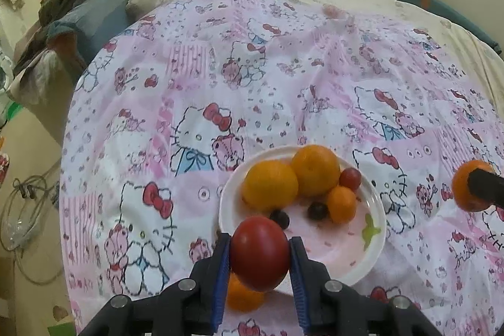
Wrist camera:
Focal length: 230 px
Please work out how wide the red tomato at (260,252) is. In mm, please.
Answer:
~29 mm
